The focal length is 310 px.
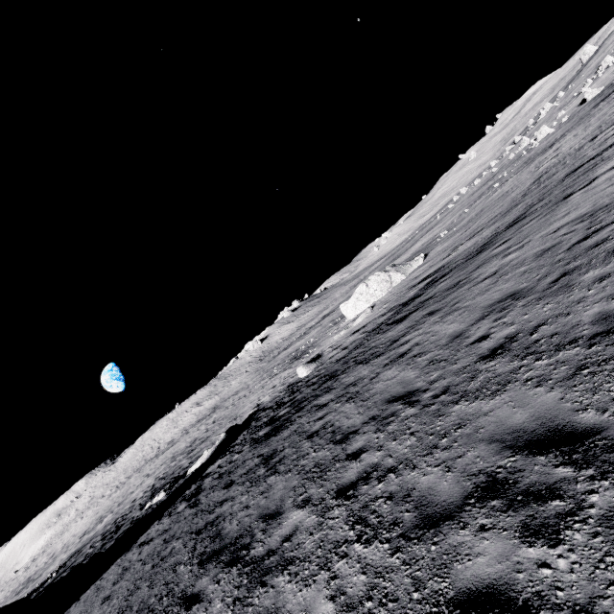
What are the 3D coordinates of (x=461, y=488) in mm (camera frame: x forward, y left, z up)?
(3994, -2016, -2365)

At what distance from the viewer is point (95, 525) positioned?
42.9 m

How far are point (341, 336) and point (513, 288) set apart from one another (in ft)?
58.2

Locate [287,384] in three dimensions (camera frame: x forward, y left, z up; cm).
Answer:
(2528, 162, -636)

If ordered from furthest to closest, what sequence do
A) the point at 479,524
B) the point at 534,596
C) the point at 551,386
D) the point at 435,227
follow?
the point at 435,227 > the point at 551,386 > the point at 479,524 > the point at 534,596

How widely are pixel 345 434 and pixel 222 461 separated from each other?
407 inches

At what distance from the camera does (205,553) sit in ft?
24.3

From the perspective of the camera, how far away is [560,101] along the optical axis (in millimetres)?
58438

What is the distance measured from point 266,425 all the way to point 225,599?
10909 millimetres

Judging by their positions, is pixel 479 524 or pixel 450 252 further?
pixel 450 252

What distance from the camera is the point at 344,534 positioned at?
474cm

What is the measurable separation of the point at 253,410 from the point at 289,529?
21.5 meters

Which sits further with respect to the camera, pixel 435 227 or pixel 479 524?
pixel 435 227

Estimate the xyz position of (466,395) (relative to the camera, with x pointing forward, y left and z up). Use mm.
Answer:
(5789, -3012, -1673)

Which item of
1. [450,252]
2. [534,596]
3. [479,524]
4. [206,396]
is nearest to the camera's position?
[534,596]

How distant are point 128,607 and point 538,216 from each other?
19591mm

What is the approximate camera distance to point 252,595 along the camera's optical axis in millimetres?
4945

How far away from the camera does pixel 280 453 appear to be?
10352 millimetres

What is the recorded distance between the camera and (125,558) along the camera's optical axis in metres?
11.7

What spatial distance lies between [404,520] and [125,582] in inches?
398

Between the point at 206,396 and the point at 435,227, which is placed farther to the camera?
the point at 206,396

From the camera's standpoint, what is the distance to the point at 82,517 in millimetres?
60406

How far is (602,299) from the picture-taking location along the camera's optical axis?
5.44 m
